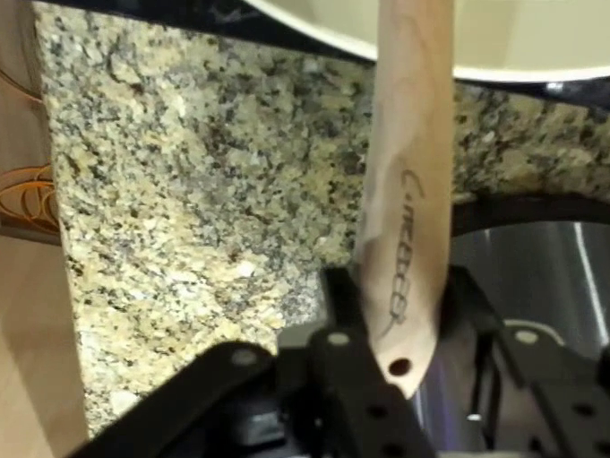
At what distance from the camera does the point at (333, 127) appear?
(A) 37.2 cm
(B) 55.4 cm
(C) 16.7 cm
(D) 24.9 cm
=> A
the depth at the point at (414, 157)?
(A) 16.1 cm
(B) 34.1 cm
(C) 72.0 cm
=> A
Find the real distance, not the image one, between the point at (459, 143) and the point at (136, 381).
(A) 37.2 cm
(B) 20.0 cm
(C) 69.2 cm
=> A
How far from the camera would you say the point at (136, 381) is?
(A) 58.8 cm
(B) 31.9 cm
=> A
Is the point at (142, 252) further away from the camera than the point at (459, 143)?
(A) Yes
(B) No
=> A
